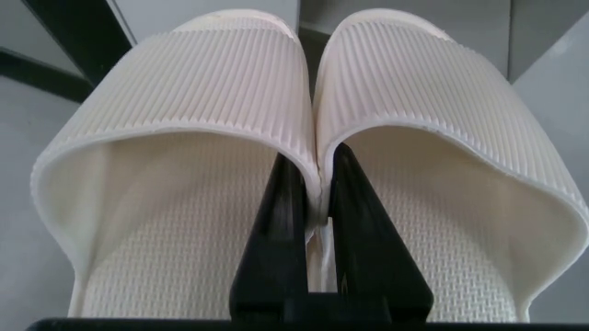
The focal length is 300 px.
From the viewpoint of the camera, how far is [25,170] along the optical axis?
69.8 centimetres

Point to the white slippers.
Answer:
(221, 138)
